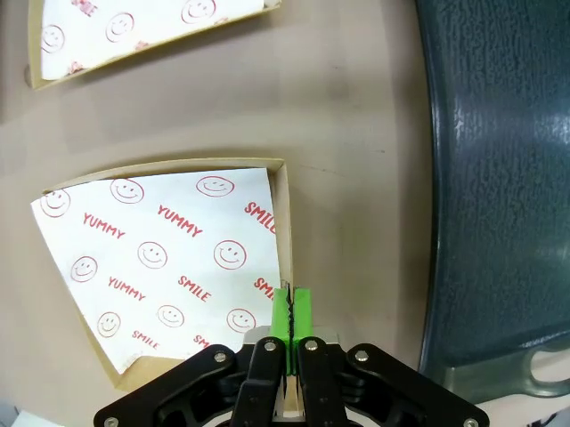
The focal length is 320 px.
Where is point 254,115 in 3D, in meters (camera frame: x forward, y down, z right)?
(0.153, -0.052, -0.016)

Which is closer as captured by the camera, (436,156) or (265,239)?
(436,156)

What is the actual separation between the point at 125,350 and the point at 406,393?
189 mm

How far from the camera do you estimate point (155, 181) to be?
0.503ft

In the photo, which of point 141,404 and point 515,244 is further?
point 515,244

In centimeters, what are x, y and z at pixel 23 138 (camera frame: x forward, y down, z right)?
(16.3, -5.6, -17.9)

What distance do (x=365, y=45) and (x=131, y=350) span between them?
9.18 inches

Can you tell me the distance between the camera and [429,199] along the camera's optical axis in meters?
0.160

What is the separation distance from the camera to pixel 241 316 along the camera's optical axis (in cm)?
18.3

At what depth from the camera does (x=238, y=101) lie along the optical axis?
0.151 metres

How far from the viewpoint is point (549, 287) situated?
162 mm

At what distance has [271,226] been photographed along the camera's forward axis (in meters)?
0.162

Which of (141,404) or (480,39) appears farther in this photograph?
(480,39)

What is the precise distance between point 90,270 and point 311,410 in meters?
0.162

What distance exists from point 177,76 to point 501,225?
0.191 metres

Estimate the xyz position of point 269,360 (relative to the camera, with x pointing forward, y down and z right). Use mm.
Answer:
(94, 44, -5)

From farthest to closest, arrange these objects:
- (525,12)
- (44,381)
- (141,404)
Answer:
(44,381), (525,12), (141,404)

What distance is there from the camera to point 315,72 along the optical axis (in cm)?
14.4

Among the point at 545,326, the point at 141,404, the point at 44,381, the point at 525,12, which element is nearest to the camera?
the point at 141,404

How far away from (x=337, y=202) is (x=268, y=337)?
83 millimetres

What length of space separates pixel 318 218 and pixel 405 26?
0.110m

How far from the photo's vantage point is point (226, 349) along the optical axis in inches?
3.91

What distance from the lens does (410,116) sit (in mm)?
147
